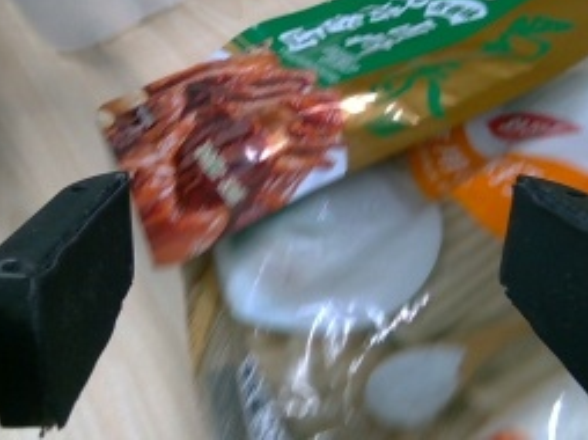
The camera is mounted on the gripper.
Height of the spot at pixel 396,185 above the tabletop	3.3cm
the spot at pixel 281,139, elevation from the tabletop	3.9cm
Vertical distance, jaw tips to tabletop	9.6cm
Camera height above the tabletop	19.0cm
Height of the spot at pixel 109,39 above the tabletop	0.0cm
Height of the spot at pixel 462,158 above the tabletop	1.9cm
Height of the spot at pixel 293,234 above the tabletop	4.1cm
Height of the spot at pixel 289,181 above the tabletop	4.6cm
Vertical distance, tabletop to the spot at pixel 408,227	4.1cm
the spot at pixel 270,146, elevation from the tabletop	4.0cm
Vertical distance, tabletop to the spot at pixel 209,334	3.3cm
